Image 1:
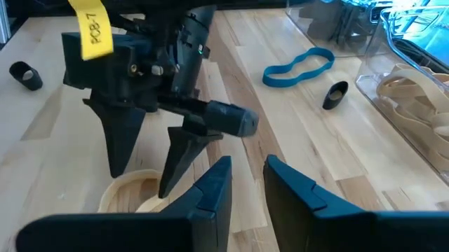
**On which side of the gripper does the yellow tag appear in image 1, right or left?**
left

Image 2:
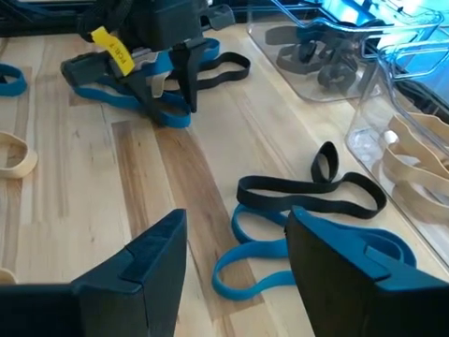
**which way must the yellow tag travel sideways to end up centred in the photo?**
right

